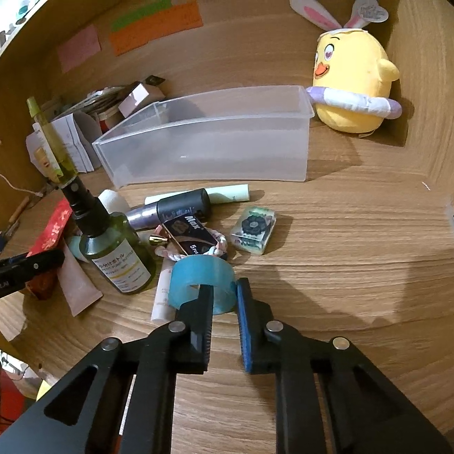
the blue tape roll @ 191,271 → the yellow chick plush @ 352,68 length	30.1 centimetres
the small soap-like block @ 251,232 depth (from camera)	15.5 centimetres
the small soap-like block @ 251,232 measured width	2.8 centimetres
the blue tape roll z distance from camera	11.0 centimetres
